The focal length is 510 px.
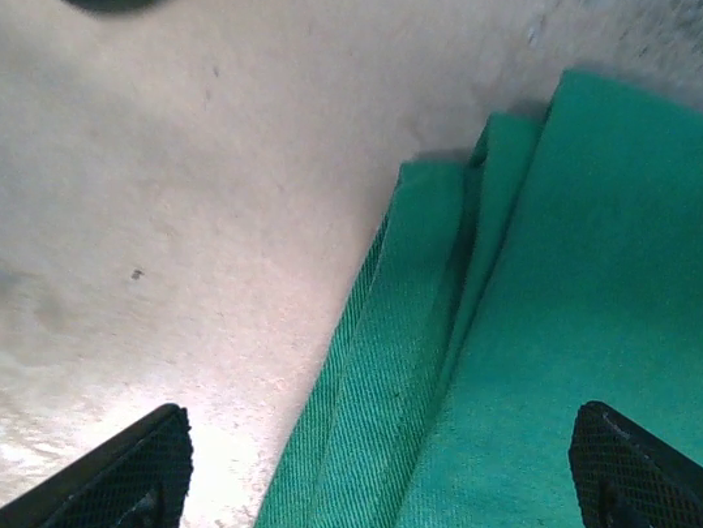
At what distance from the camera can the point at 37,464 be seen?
0.185m

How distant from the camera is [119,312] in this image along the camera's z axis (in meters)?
0.181

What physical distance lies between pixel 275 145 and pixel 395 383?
0.089 meters

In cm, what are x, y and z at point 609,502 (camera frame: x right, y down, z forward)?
(4.2, 3.8, 8.0)

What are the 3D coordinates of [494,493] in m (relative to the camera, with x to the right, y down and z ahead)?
(0.041, 0.066, 0.145)

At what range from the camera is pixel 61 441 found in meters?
0.184

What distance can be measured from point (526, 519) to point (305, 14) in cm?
17.6

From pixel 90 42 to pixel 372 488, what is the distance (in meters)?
0.174

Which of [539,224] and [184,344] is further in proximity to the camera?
[184,344]

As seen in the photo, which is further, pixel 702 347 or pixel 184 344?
pixel 184 344

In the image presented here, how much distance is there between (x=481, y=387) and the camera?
14.2 cm

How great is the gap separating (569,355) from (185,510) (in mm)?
142

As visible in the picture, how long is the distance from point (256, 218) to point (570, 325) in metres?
0.107

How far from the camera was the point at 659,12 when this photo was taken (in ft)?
0.559

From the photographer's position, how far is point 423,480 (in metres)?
0.141

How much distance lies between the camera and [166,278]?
18.0 centimetres

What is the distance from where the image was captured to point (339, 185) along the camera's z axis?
0.177 metres

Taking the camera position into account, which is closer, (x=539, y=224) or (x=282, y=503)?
(x=539, y=224)

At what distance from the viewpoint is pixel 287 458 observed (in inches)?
6.53

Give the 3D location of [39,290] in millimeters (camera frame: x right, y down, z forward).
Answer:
(-109, 9, 182)

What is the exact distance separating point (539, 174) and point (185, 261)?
0.119m
